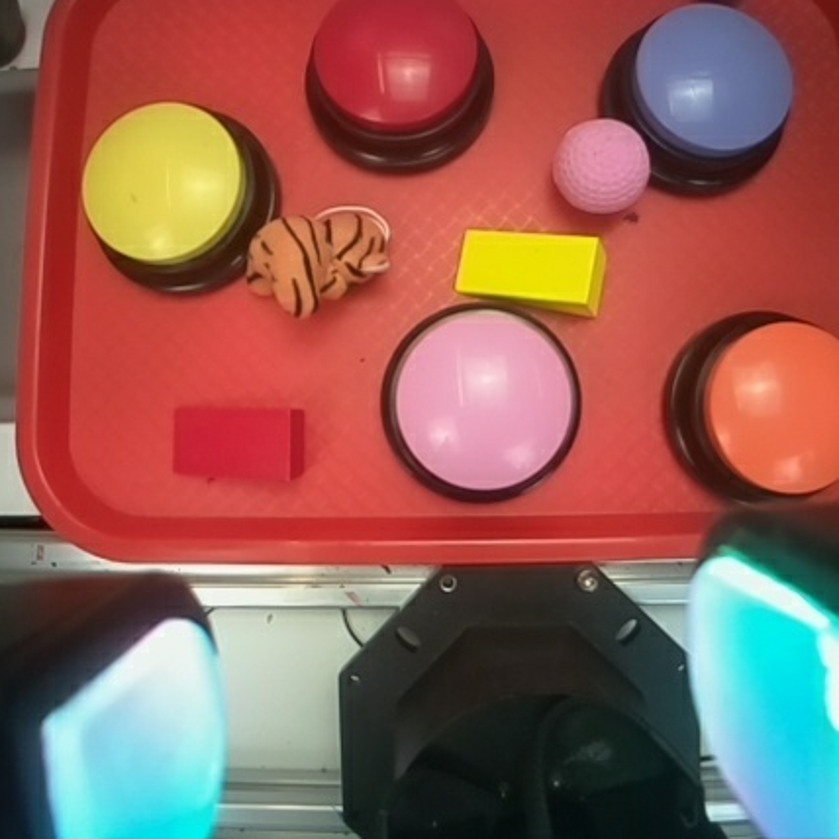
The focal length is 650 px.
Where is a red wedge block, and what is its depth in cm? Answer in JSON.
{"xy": [242, 442], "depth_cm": 27.5}
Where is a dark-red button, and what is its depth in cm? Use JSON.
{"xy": [398, 61], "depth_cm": 26.8}
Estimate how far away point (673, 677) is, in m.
0.262
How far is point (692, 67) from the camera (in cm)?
26.5
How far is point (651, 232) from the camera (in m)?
0.298
